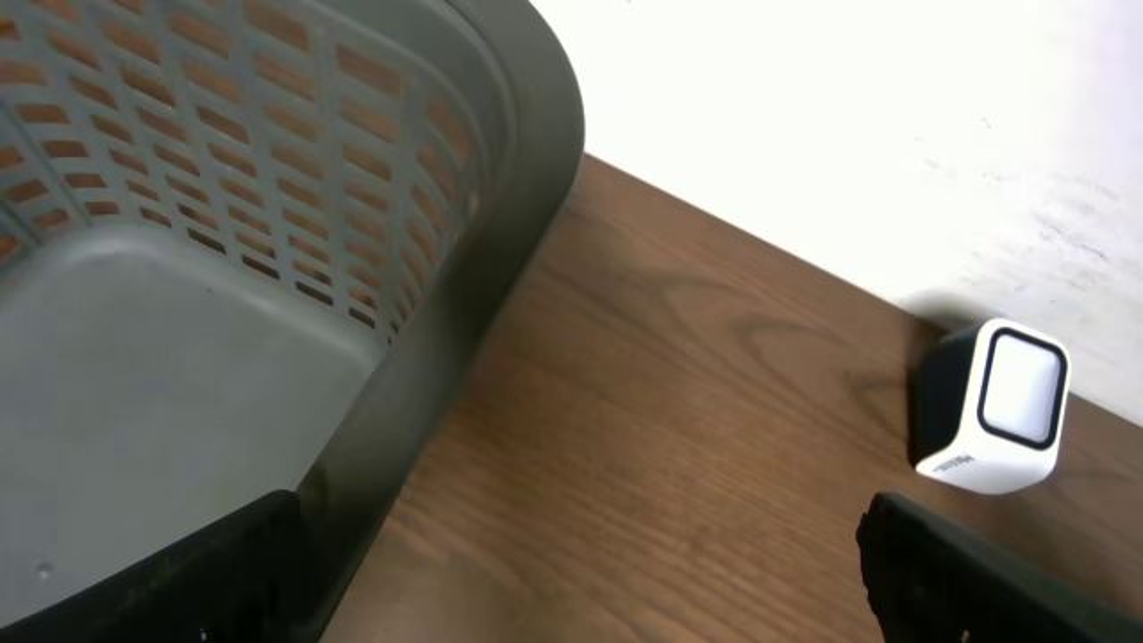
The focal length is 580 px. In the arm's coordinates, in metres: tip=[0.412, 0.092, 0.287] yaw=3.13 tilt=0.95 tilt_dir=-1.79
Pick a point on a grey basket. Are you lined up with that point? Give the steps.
Grey basket: at (275, 154)
Spot straight below the gripper: (433, 586)
Offset right in the picture ≈ -0.101 m
Offset up in the picture ≈ 0.166 m
Picture right, in the arm's axes = (cos(yaw), sin(yaw)) = (cos(3.13), sin(3.13)) = (-1.000, 0.012)
Picture up, in the arm's axes = (-sin(yaw), cos(yaw)) = (-0.012, -1.000)
Move = offset right × picture right + offset up × picture up = -0.101 × (-1.000, 0.012) + 0.166 × (-0.012, -1.000) = (0.099, -0.167) m
New position = tip + move = (0.412, 0.092) + (0.099, -0.167) = (0.511, -0.075) m
Distance to move = √(0.099² + (-0.167)²) = 0.194 m
Lined up (within 0.02 m)? 0.194 ≥ 0.02, so no
